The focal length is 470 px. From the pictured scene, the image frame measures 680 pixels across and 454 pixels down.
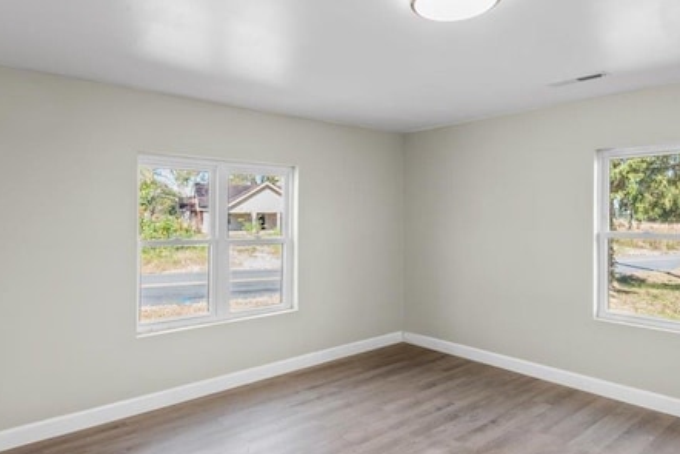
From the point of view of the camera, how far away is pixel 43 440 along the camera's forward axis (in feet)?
10.4

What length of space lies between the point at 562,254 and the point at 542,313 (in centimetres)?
59

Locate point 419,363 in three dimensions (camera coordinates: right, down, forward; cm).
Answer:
(81, 141, 483)

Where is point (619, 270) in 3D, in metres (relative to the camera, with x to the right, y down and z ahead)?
(2.41, 0.37, 4.06)

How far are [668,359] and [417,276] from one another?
8.30ft

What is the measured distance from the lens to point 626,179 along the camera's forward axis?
4.00 m

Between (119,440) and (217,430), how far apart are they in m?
0.65

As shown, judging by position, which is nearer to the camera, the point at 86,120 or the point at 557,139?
the point at 86,120

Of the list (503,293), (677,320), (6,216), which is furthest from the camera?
(503,293)

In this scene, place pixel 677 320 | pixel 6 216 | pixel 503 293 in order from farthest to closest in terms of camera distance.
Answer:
1. pixel 503 293
2. pixel 677 320
3. pixel 6 216

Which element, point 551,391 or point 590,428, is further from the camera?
point 551,391

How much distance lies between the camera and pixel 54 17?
93.9 inches

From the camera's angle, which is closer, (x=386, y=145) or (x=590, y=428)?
(x=590, y=428)

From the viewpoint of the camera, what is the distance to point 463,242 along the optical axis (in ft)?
16.6

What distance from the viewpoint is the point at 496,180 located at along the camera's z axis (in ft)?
15.6

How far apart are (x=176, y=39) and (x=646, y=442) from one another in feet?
13.0

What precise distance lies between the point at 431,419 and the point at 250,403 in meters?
1.44

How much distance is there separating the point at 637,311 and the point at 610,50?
2.23 metres

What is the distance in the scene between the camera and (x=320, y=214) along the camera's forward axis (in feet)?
16.1

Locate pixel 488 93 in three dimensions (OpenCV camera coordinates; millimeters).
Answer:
(1223, -1103, 3872)

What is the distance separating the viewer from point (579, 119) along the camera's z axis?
414 centimetres

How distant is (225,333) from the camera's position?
416 cm

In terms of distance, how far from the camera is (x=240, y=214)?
4.38m
